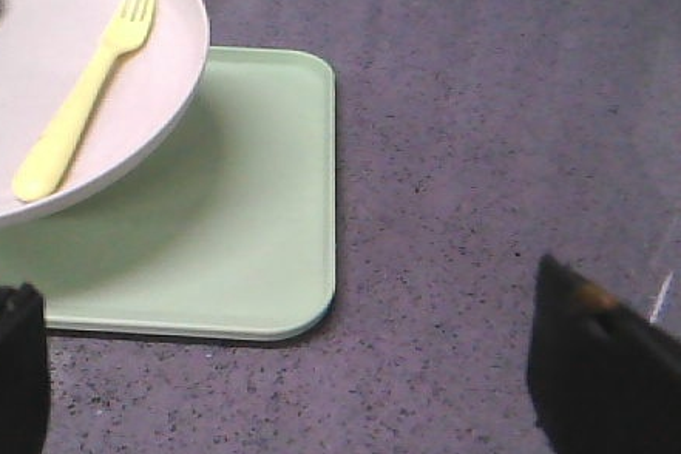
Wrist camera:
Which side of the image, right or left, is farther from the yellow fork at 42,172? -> right
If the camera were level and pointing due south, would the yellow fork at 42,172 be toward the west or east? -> east
